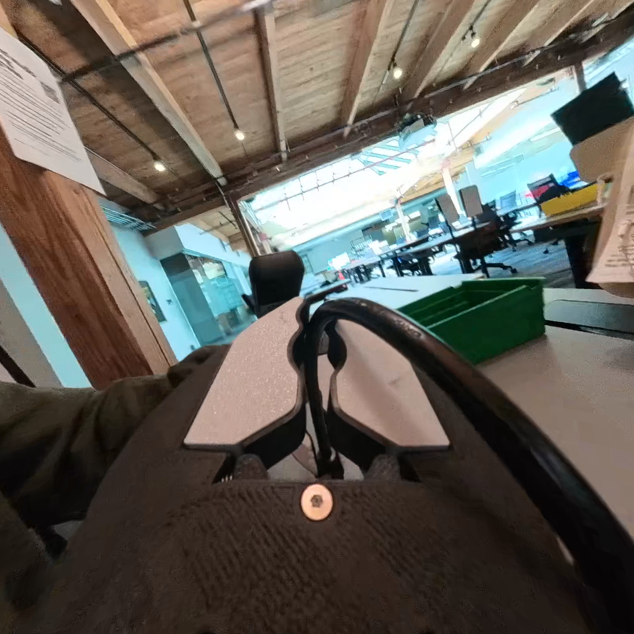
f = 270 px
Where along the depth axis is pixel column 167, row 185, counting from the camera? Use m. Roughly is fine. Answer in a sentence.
Pixel column 167, row 185 appears at a camera distance of 4.7 metres.

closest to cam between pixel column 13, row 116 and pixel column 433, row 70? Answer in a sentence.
Looking at pixel column 13, row 116 and pixel column 433, row 70, the camera sits closer to pixel column 13, row 116.

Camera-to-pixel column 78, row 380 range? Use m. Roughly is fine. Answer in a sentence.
From where the picture was taken, pixel column 78, row 380 is about 3.0 metres away.

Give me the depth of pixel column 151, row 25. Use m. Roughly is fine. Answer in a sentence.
Seen from the camera, pixel column 151, row 25 lies at a depth of 2.3 metres.

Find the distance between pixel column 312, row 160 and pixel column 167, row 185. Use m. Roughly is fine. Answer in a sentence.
A straight line from pixel column 312, row 160 to pixel column 167, row 185 would be 2.6 metres long.

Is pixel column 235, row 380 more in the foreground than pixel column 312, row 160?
Yes

